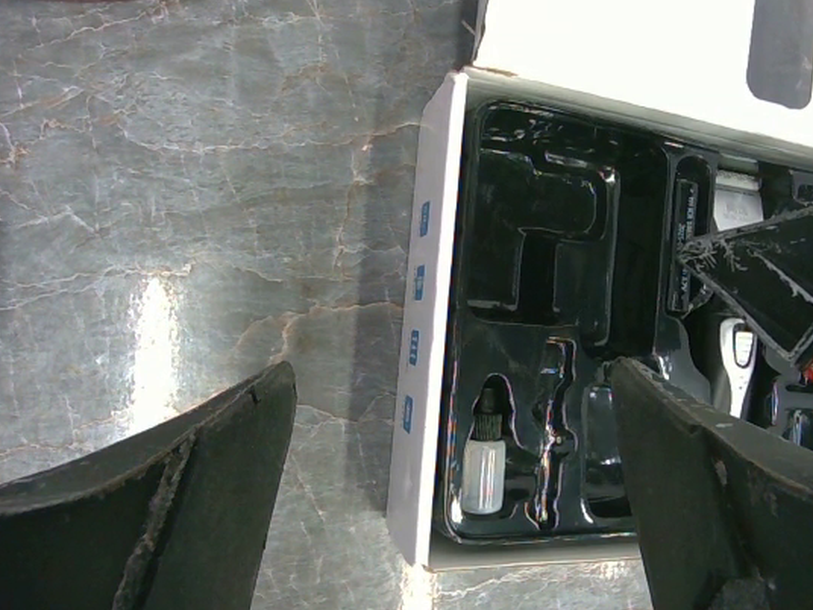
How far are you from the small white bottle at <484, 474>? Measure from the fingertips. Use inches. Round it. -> ~5 in.
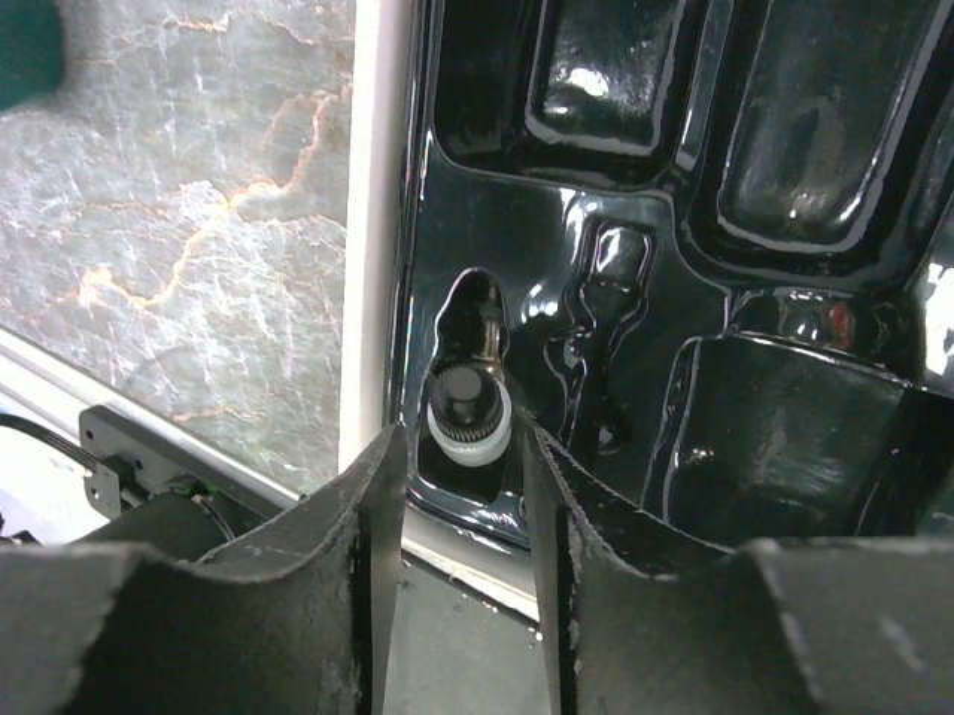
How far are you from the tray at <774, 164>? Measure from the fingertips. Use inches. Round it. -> ~4 in.
